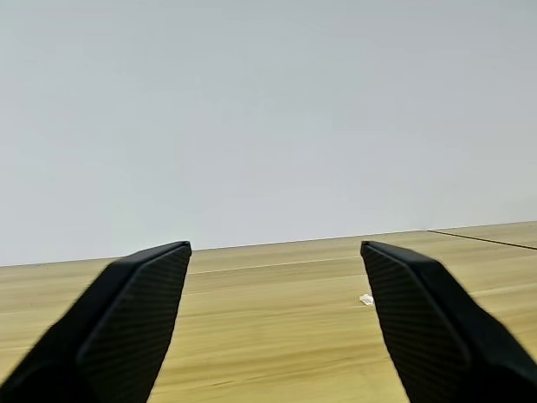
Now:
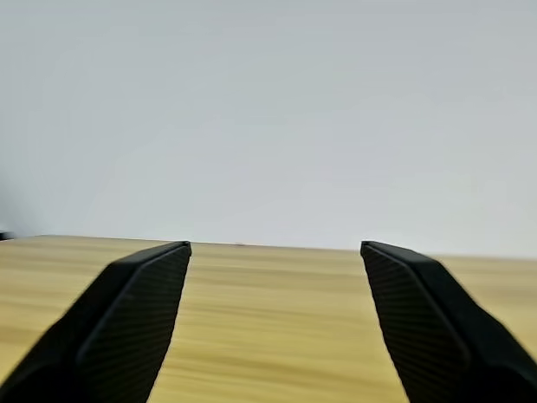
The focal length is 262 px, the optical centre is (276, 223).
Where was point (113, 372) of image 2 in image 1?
on the gripper
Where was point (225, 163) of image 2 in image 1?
[116, 166]
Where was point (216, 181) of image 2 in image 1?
[107, 187]
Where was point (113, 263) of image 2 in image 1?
on the gripper
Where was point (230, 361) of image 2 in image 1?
hidden
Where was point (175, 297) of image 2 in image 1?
on the gripper
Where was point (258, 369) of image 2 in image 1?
hidden
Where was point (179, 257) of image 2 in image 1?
on the gripper
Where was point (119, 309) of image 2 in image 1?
on the gripper
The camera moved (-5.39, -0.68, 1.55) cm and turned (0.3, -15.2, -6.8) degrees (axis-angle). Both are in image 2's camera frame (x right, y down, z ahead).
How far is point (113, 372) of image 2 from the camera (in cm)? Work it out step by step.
Match in image 1: it moves with the camera, so can't triangulate
Estimated depth ≈ 5.8 cm
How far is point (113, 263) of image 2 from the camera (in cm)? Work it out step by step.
Match in image 1: it moves with the camera, so can't triangulate
Estimated depth ≈ 7.0 cm
